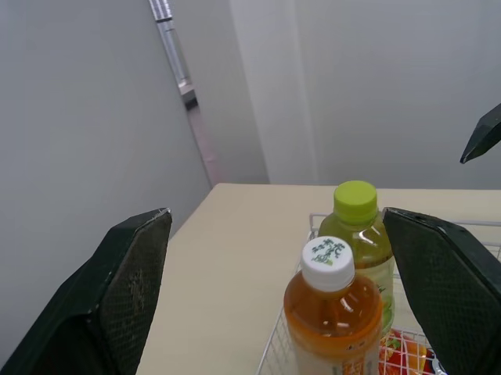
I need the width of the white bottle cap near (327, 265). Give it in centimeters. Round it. Approximately 3 cm.
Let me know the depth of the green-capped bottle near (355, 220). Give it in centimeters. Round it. Approximately 22 cm.
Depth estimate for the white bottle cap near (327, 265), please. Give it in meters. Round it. Approximately 0.17 m.
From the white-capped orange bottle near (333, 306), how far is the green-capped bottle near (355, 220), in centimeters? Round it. Approximately 7 cm.
